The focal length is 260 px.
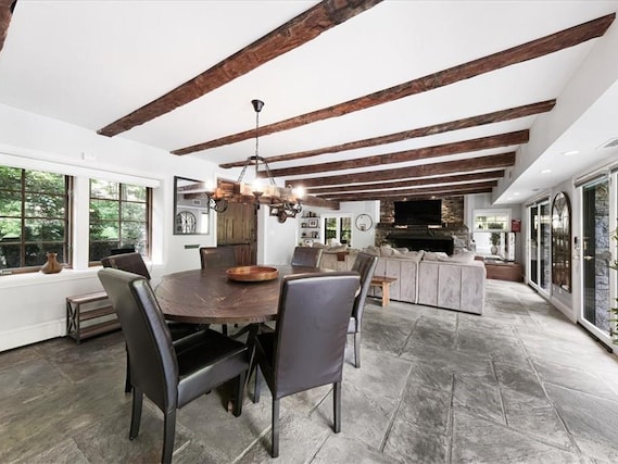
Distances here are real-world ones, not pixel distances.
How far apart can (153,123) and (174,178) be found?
4.06ft

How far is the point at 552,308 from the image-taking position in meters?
3.90

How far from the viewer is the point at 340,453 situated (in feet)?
4.61

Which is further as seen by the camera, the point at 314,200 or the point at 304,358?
the point at 314,200

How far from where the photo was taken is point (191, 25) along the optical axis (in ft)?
4.78

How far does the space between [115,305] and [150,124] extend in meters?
2.32

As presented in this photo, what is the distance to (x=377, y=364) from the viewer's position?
2335 mm

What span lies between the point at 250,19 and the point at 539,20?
151 cm

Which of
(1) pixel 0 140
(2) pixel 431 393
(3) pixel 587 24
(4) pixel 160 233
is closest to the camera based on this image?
(3) pixel 587 24

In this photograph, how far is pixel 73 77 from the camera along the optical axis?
2.05 meters

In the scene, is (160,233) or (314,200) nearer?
(160,233)

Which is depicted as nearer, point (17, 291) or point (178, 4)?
point (178, 4)

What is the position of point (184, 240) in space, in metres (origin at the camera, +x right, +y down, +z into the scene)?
(-1.96, 0.14, 4.18)

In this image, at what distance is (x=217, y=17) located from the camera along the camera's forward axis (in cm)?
139

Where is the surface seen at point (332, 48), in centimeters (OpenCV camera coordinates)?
(15, -112, 157)

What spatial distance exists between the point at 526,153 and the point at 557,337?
7.11 ft

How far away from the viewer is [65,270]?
3.14 meters

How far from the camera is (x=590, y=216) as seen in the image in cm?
310

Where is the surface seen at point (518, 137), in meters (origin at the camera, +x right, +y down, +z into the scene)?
(2.37, -1.06, 2.78)

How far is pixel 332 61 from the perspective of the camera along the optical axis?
5.55 feet

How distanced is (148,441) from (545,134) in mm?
3781

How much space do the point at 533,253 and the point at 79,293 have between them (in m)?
7.83

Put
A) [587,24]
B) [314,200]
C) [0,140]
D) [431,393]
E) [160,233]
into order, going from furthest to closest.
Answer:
[314,200], [160,233], [0,140], [431,393], [587,24]
